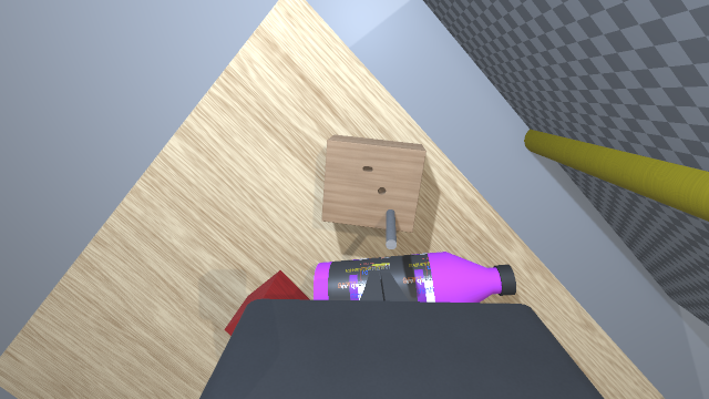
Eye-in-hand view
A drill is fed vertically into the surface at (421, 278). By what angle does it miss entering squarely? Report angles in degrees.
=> 45 deg
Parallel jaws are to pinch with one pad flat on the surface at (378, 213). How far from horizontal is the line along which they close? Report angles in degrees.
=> 90 deg
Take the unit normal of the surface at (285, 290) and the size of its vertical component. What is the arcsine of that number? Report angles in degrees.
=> 0 deg
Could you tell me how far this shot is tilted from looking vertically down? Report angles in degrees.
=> 19 deg
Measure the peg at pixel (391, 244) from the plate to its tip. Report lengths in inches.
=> 2.6 inches
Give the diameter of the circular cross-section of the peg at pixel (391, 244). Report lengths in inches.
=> 0.3 inches
